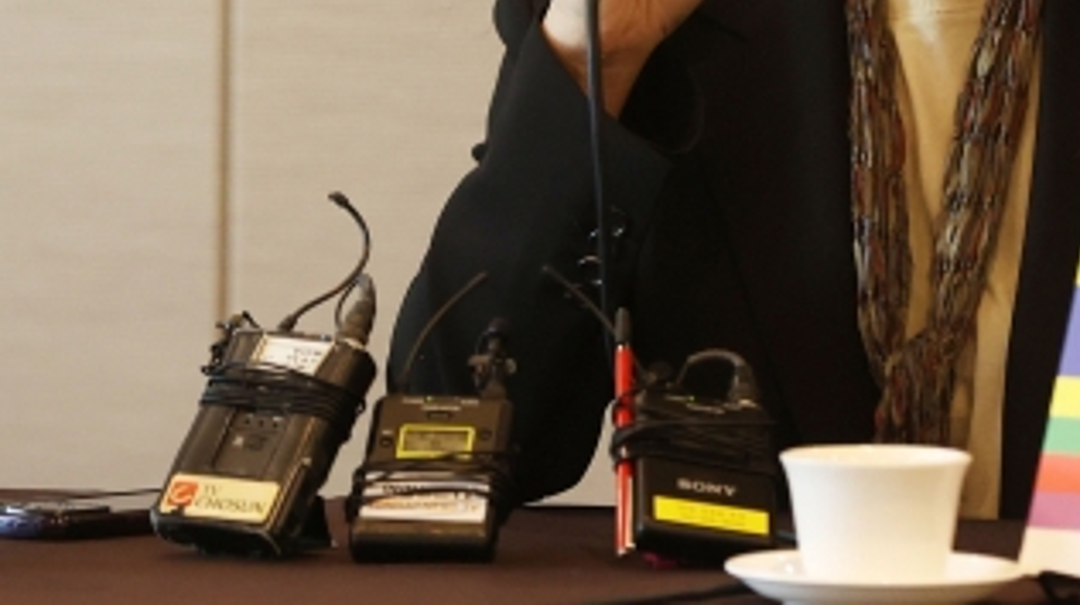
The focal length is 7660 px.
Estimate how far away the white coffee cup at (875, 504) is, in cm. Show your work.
Endpoints: (781, 463), (970, 463)
Physical size ≈ 6.6 cm
Size in the image = 970 − 781 = 189 px
Distance = focal length × physical size ÷ size in the image = 7660 × 6.6 ÷ 189 = 267.5 cm
